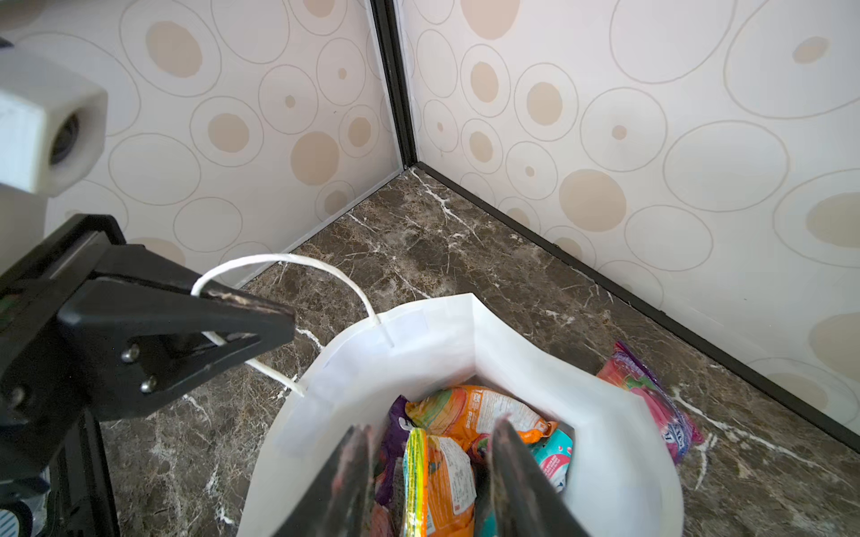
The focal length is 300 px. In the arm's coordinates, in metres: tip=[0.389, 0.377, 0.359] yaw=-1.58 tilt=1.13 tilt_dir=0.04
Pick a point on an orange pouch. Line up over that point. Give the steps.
Orange pouch: pixel (469, 410)
Going straight down, the gripper lands at: (451, 482)
Gap right in the image: about 0.017 m
Gap up in the image: about 0.066 m
Image right, in the arm's axes = (cos(yaw), sin(yaw)) = (cos(-1.58), sin(-1.58)) = (-0.009, -1.000)
Image up, in the arm's axes = (-sin(yaw), cos(yaw)) = (1.000, -0.009)
Move = gap right * image right + gap up * image up = 0.017 * (-0.009, -1.000) + 0.066 * (1.000, -0.009) = (0.066, -0.018) m
New position = tip + move = (0.389, 0.377) + (0.066, -0.018) = (0.455, 0.359) m
Distance to move = sqrt(0.066^2 + (-0.018)^2) = 0.068 m
Lined up before the move (within 0.02 m)? 0.068 >= 0.02, so no
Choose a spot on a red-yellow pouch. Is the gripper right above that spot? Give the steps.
Red-yellow pouch: pixel (439, 479)
Going straight down, the gripper lands at: (451, 482)
Gap right in the image: about -0.008 m
Gap up in the image: about 0.002 m
Image right, in the arm's axes = (cos(yaw), sin(yaw)) = (cos(-1.58), sin(-1.58)) = (-0.009, -1.000)
Image up, in the arm's axes = (-sin(yaw), cos(yaw)) = (1.000, -0.009)
Move = gap right * image right + gap up * image up = -0.008 * (-0.009, -1.000) + 0.002 * (1.000, -0.009) = (0.002, 0.008) m
New position = tip + move = (0.389, 0.377) + (0.002, 0.008) = (0.391, 0.385) m
Distance to move = sqrt(0.002^2 + 0.008^2) = 0.008 m
Lined up (within 0.02 m)? 0.008 < 0.02, so yes
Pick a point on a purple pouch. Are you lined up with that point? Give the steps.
Purple pouch: pixel (393, 441)
Going straight down, the gripper lands at: (451, 482)
Gap right in the image: about -0.054 m
Gap up in the image: about 0.034 m
Image right, in the arm's axes = (cos(yaw), sin(yaw)) = (cos(-1.58), sin(-1.58)) = (-0.009, -1.000)
Image up, in the arm's axes = (-sin(yaw), cos(yaw)) = (1.000, -0.009)
Move = gap right * image right + gap up * image up = -0.054 * (-0.009, -1.000) + 0.034 * (1.000, -0.009) = (0.034, 0.054) m
New position = tip + move = (0.389, 0.377) + (0.034, 0.054) = (0.423, 0.431) m
Distance to move = sqrt(0.034^2 + 0.054^2) = 0.064 m
Lined up (within 0.02 m)? 0.064 >= 0.02, so no
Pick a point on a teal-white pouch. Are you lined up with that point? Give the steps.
Teal-white pouch: pixel (554, 458)
Going straight down, the gripper lands at: (451, 482)
Gap right in the image: about 0.086 m
Gap up in the image: about 0.020 m
Image right, in the arm's axes = (cos(yaw), sin(yaw)) = (cos(-1.58), sin(-1.58)) = (-0.009, -1.000)
Image up, in the arm's axes = (-sin(yaw), cos(yaw)) = (1.000, -0.009)
Move = gap right * image right + gap up * image up = 0.086 * (-0.009, -1.000) + 0.020 * (1.000, -0.009) = (0.019, -0.086) m
New position = tip + move = (0.389, 0.377) + (0.019, -0.086) = (0.408, 0.291) m
Distance to move = sqrt(0.019^2 + (-0.086)^2) = 0.088 m
Lined up (within 0.02 m)? 0.088 >= 0.02, so no
